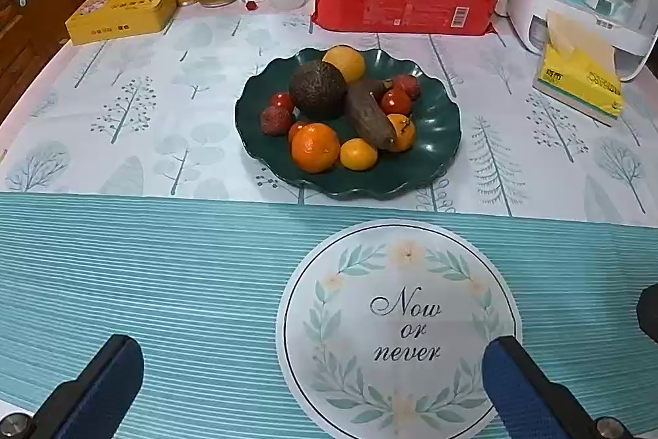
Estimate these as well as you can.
Q1. Fingers open to 90 millimetres. Is the orange @ x=315, y=144 too wide for them? Yes or no?
A1. No.

Q2. What displacement of the orange @ x=315, y=144, in camera-frame left/right, up/down and forward/back, would make it coincide with the fruit plate @ x=396, y=174? (in mm)
A2. Right by 79 millimetres, down by 23 millimetres, forward by 24 millimetres.

